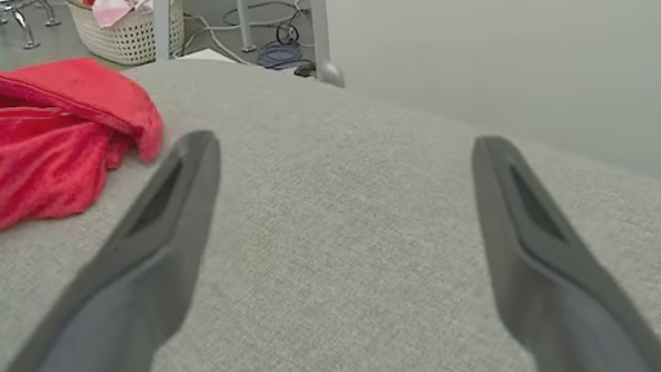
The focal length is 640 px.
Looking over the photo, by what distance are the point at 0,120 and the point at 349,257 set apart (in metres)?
0.213

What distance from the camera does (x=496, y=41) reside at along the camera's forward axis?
655 millimetres

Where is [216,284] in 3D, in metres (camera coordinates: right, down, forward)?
(-0.055, 0.047, 0.312)

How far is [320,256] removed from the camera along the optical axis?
32.3 cm

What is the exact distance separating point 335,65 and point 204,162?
29.93 inches

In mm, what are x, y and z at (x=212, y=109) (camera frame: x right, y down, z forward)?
(-92, -60, 487)

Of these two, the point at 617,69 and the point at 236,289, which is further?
the point at 617,69

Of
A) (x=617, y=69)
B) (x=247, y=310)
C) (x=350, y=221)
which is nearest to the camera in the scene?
(x=247, y=310)

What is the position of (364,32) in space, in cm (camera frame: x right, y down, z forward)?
(4.2, -19.2, 77.7)

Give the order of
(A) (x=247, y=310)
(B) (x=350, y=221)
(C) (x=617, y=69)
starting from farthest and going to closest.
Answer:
(C) (x=617, y=69), (B) (x=350, y=221), (A) (x=247, y=310)

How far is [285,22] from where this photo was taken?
1.739 metres

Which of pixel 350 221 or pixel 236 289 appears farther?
pixel 350 221

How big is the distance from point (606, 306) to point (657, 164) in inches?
23.50

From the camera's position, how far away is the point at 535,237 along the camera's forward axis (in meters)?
0.087

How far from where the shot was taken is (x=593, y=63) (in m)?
0.599

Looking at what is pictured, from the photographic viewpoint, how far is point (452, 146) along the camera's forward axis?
0.421 metres

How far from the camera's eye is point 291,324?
0.942ft

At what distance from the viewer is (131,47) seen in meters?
1.500

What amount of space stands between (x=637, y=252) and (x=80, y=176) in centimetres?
30.5

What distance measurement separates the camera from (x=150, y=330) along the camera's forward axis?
8.2 cm

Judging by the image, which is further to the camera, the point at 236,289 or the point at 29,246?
the point at 29,246

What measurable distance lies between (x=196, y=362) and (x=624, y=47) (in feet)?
1.580

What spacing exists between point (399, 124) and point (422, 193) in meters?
0.102
